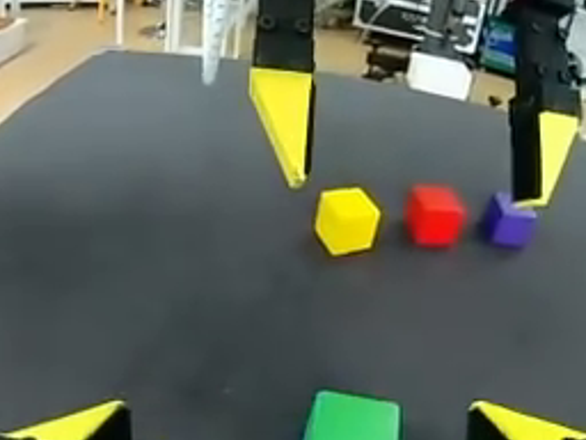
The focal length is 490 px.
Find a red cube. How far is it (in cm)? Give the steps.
Position in the image: (436, 211)
Opposite edges: (436, 186), (436, 246)
Size in pixels = 246 - 186 = 60 px
Physical size ≈ 4.3 cm
Depth = focal length × physical size / size in pixels = 490 × 4.3 / 60 = 35.1 cm
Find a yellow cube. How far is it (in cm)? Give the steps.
Position in the image: (344, 223)
Opposite edges: (346, 189), (346, 253)
Size in pixels = 253 - 189 = 64 px
Physical size ≈ 4.3 cm
Depth = focal length × physical size / size in pixels = 490 × 4.3 / 64 = 32.9 cm
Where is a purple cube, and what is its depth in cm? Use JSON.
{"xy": [509, 223], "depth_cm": 34.6}
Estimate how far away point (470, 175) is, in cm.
43.9
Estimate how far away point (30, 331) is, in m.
0.227
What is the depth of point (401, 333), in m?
0.274
